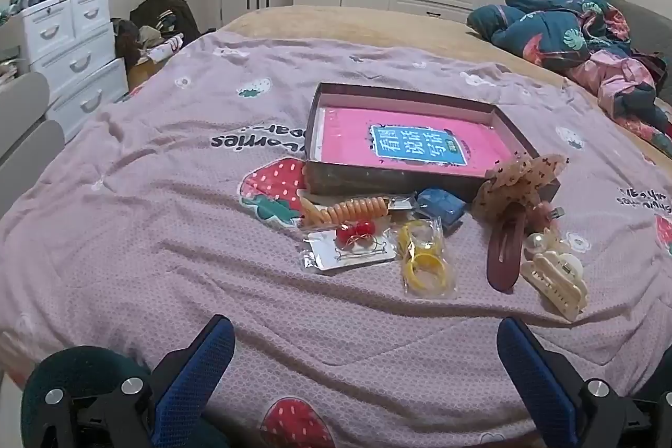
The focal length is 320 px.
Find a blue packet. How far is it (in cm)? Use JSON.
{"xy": [441, 205], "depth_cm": 30.4}
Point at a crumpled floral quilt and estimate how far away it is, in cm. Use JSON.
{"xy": [568, 24], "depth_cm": 92.1}
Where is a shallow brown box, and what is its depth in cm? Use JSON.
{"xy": [518, 135], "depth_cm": 43.9}
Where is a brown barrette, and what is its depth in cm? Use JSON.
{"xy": [506, 254], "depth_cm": 28.2}
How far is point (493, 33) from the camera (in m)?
1.227
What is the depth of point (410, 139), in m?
0.427
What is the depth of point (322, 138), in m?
0.410
